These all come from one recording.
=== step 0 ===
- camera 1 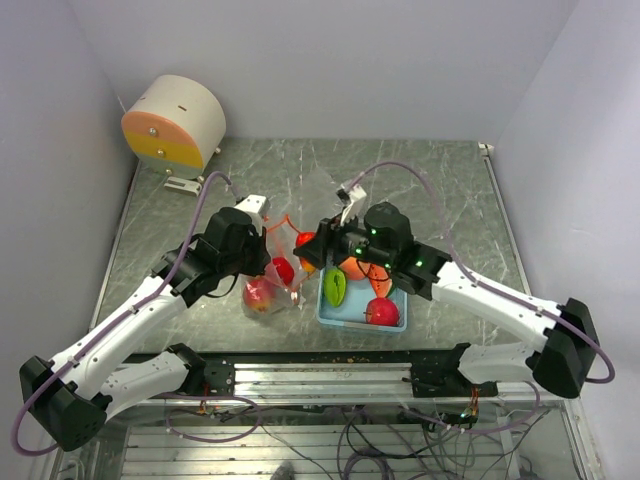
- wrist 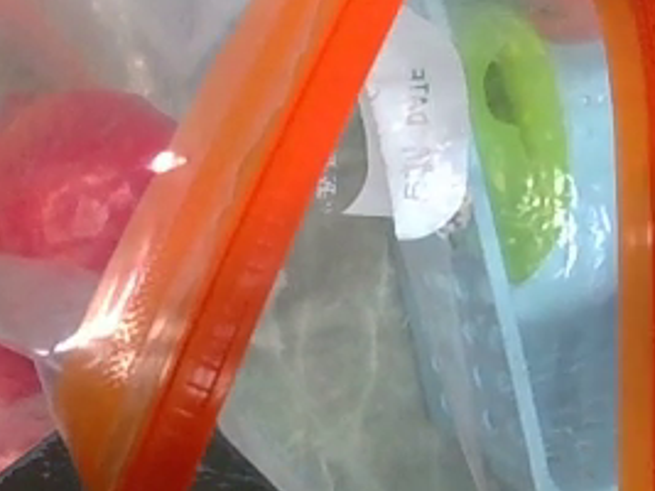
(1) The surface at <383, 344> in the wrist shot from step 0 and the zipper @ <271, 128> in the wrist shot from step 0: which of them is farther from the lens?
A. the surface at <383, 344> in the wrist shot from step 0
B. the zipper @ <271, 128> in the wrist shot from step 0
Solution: A
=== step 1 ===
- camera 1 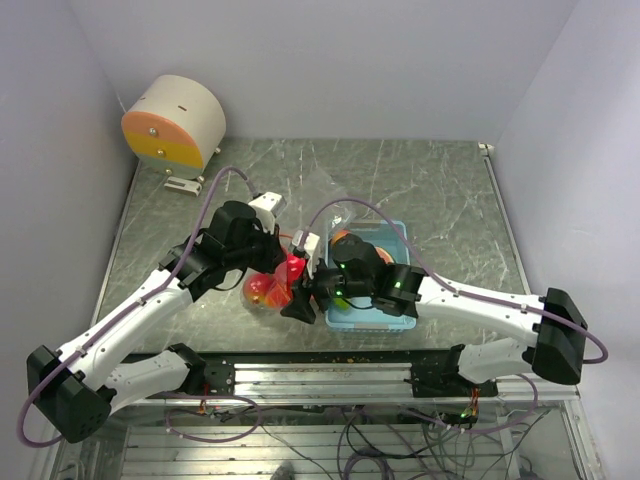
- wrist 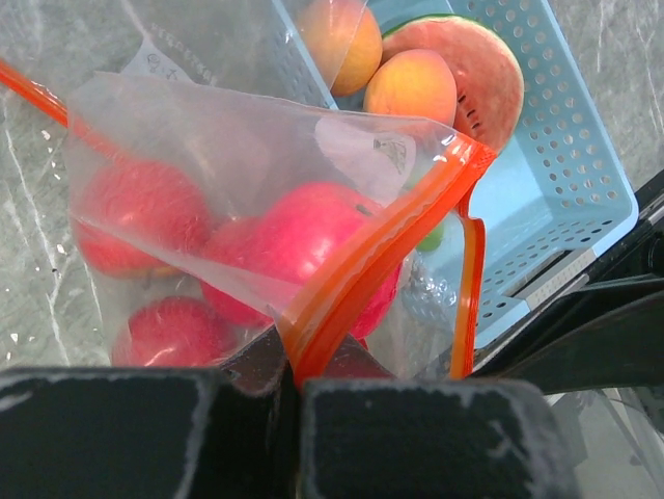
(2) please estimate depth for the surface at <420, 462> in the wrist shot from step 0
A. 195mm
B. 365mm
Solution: B
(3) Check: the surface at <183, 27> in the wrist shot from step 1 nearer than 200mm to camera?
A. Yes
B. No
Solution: B
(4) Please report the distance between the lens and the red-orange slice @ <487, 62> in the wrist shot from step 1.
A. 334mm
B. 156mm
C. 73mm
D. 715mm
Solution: A
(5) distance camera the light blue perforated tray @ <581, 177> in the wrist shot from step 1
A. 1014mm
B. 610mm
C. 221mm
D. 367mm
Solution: D
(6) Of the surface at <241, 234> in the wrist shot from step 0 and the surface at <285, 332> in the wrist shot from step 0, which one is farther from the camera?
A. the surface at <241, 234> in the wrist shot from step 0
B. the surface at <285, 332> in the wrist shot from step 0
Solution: B
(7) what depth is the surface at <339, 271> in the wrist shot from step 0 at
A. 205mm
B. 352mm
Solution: B
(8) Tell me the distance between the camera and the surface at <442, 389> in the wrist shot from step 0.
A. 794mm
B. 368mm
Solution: B
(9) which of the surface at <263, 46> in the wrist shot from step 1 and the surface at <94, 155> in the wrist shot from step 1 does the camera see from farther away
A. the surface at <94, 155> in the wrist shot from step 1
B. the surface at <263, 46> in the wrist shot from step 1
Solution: B
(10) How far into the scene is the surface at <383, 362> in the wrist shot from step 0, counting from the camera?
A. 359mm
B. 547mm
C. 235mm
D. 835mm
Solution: A
